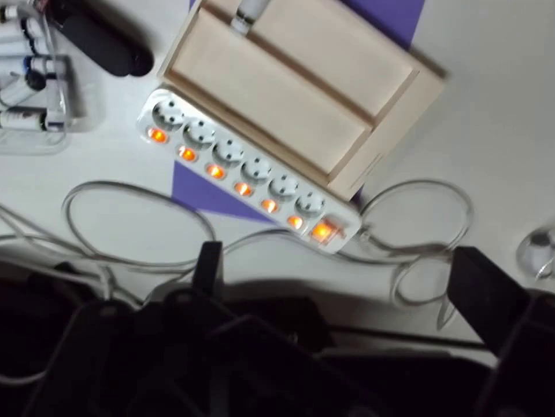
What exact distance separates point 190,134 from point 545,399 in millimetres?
491

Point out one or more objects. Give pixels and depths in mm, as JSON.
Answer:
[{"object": "larger switch", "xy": [323, 231], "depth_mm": 576}, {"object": "purple sheet", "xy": [219, 194], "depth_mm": 591}, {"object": "white power strip", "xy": [228, 164], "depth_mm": 537}, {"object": "divided wooden tray", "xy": [269, 93], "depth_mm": 520}]

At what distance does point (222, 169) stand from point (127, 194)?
15.8cm

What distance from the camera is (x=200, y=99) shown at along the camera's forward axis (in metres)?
0.51

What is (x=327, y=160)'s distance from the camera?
560mm

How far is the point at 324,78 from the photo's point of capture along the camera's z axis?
510 millimetres

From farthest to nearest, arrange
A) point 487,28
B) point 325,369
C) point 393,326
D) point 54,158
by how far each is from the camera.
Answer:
point 393,326 > point 54,158 > point 487,28 > point 325,369

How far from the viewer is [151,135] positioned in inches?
20.27

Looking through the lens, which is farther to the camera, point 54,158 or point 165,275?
point 165,275

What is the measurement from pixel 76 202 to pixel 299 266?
13.43 inches

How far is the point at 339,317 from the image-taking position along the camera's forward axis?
698 mm

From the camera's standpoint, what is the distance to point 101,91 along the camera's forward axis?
20.78 inches

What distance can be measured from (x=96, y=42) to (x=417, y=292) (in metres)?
0.56

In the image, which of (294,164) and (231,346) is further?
(294,164)

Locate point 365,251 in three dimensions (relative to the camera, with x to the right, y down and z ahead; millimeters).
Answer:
(128, 63, 628)

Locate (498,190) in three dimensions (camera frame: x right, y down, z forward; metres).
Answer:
(0.296, -0.024, 0.584)

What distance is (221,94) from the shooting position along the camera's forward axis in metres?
0.52

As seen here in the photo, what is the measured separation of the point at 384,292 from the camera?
671 millimetres
